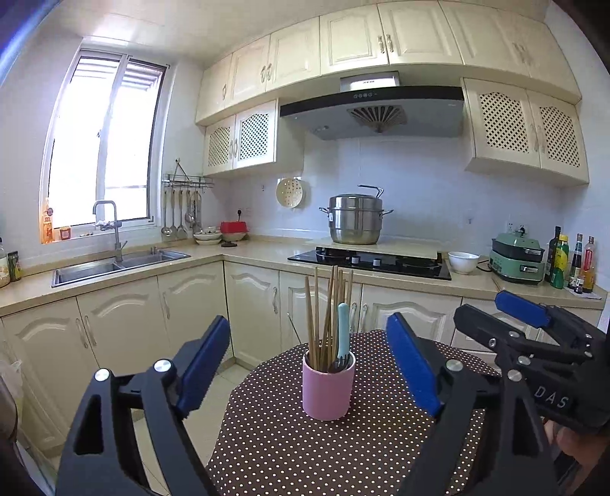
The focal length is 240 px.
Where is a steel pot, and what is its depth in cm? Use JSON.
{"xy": [357, 219], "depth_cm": 108.5}
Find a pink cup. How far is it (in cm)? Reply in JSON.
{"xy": [329, 389], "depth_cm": 29.6}
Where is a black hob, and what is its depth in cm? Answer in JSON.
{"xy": [370, 261], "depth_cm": 103.7}
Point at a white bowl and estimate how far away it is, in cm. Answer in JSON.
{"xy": [463, 261], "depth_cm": 82.5}
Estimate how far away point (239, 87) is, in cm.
123.1
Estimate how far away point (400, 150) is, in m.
1.23
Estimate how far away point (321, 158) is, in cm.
149.4
